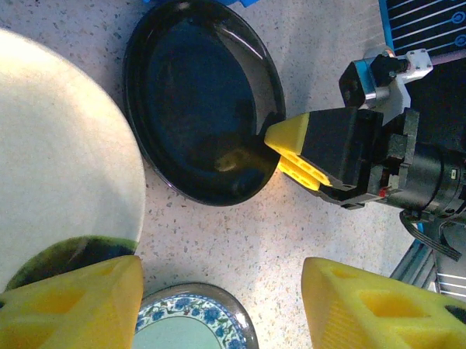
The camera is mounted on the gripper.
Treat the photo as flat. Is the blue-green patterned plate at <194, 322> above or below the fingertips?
below

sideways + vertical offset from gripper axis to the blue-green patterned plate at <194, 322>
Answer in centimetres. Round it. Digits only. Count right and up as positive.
[-2, -12]

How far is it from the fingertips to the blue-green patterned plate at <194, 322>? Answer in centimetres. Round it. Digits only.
14

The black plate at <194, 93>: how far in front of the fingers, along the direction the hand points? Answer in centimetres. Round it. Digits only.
15

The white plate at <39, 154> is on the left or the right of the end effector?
left

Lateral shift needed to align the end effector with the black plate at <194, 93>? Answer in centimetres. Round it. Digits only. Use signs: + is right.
-2

